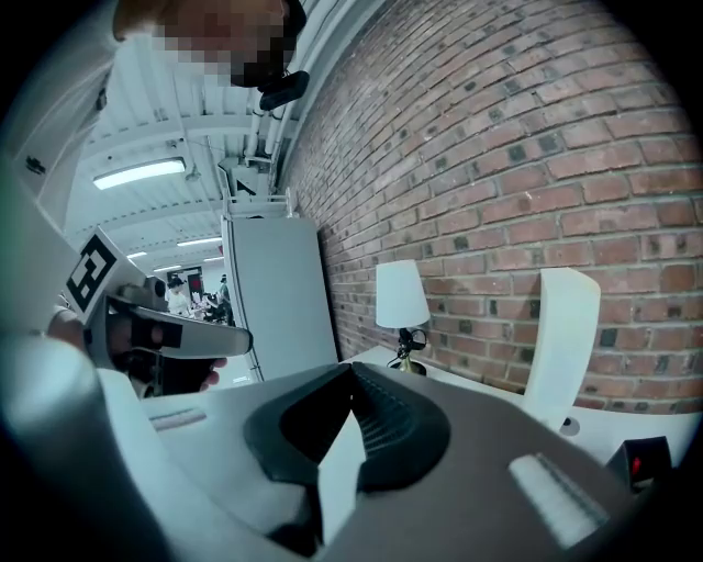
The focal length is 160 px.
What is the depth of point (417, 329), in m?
0.56
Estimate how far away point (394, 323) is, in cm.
42.1
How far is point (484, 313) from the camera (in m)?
0.37
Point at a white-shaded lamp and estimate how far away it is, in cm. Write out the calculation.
Position in the image: (401, 303)
Opposite edges: (376, 317), (430, 317)
Size in the image = 430 - 376 = 54 px
Actual size ~ 15.0 cm
Distance from the camera = focal length * actual size / size in the image = 160 * 15.0 / 54 = 44.4 cm
